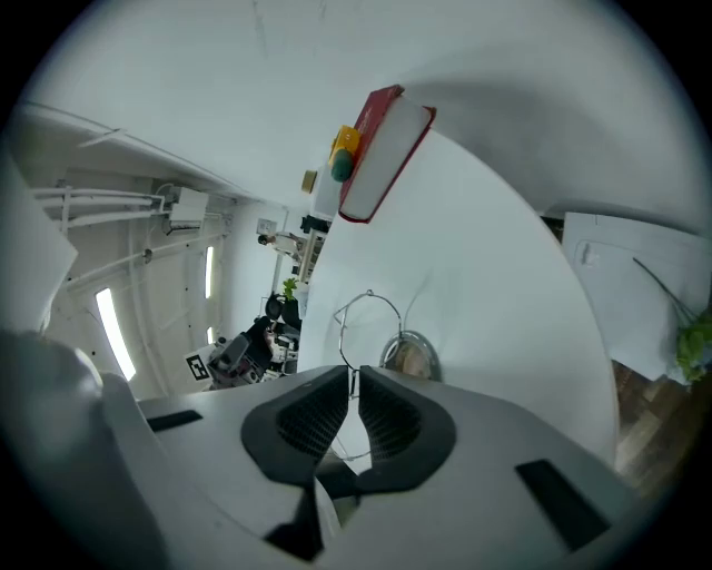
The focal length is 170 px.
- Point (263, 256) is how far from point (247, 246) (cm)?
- About 55.7 centimeters, straight-line.
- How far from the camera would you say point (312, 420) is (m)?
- I'd say 0.066 meters.
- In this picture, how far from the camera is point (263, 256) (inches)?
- It's about 171.6 inches away.
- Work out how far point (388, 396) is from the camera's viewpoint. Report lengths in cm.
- It's roughly 7.3 centimeters from the lens.
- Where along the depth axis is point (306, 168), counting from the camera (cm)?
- 113.3 centimeters.
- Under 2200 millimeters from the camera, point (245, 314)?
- nope
